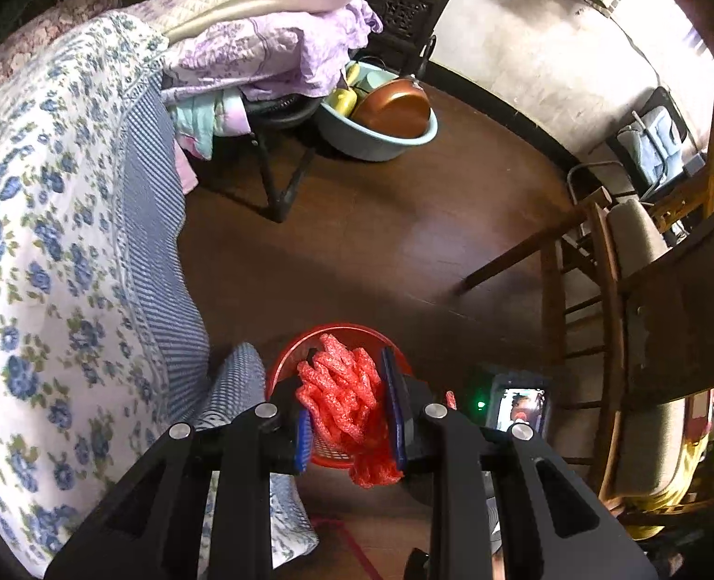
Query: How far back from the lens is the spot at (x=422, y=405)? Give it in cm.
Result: around 8.2 cm
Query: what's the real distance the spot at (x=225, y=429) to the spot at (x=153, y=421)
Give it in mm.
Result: around 105 mm
